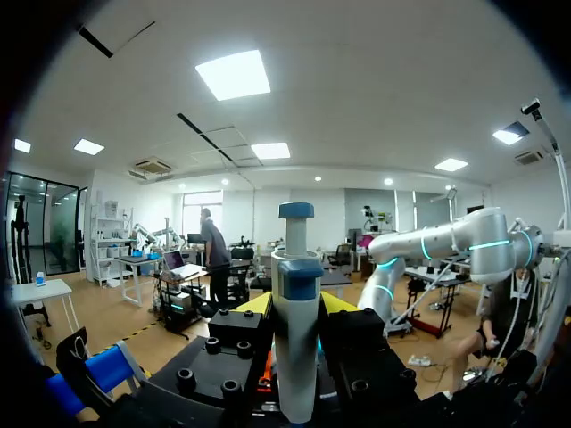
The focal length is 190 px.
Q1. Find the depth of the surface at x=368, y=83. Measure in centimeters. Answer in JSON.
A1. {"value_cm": 138.6}

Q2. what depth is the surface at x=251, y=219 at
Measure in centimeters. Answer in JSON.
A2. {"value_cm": 528.0}

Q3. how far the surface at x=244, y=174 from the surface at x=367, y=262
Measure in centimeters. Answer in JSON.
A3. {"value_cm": 371.6}

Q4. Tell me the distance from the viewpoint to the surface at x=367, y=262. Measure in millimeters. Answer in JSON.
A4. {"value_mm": 4572}

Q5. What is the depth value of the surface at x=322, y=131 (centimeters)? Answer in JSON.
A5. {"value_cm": 247.9}

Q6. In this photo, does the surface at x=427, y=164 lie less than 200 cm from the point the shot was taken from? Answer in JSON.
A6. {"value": false}

